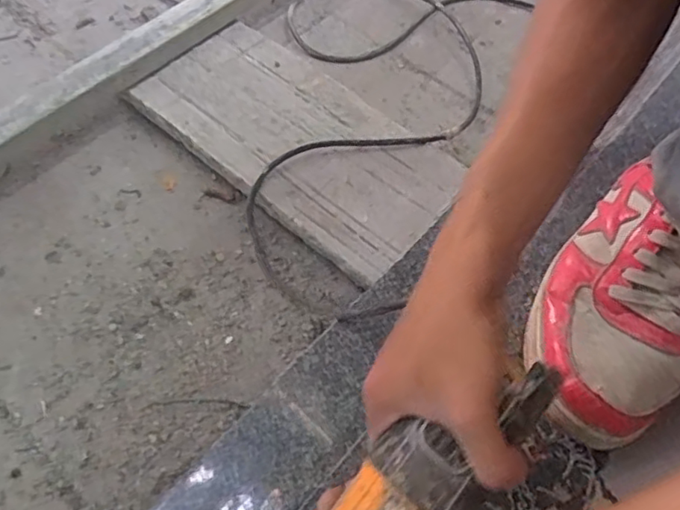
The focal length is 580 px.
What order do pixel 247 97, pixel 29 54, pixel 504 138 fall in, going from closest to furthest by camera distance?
pixel 504 138, pixel 247 97, pixel 29 54

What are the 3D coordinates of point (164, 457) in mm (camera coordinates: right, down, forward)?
(-126, 143, 436)

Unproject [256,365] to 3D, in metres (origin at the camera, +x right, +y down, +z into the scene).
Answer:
(-0.066, 0.085, 0.470)

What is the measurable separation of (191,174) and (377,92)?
0.697 feet

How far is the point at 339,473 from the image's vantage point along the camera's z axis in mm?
388

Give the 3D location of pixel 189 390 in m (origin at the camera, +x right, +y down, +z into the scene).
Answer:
(-0.116, 0.102, 0.460)

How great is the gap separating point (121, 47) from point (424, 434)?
46.4 cm

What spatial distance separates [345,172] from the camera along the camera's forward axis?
1.715 feet

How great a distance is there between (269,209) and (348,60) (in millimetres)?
218

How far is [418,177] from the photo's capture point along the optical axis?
0.521 metres

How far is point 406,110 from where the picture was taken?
59.6cm

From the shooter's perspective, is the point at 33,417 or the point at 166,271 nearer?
the point at 33,417

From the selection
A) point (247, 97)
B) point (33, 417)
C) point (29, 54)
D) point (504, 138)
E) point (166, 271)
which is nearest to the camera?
point (504, 138)

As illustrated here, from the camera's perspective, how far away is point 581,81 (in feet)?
0.973

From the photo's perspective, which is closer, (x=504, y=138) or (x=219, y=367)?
(x=504, y=138)

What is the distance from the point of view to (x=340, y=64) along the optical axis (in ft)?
2.026

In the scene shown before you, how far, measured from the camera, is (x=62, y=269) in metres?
0.507

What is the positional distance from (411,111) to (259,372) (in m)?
0.307

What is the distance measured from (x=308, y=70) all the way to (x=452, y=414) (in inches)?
16.10

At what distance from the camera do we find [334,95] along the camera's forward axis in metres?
0.565

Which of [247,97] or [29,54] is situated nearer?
[247,97]

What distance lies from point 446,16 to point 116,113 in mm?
391

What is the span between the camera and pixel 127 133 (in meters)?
0.578
